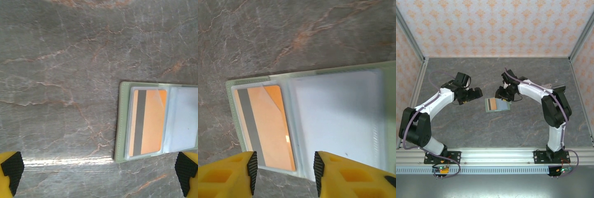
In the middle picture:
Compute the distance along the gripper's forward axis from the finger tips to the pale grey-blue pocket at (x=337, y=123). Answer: 0.033 m
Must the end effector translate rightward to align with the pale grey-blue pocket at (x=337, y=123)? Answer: yep
